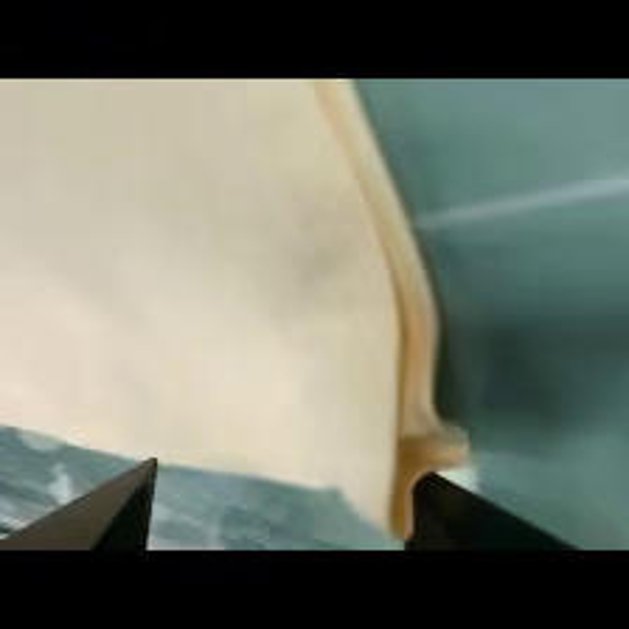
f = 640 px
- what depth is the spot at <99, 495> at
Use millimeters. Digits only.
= 160
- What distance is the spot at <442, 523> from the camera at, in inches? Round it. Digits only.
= 6
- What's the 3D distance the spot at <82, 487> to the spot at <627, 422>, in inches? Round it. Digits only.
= 10
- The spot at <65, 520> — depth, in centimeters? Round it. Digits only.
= 14
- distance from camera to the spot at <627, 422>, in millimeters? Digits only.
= 143
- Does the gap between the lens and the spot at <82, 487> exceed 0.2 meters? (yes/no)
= Yes.
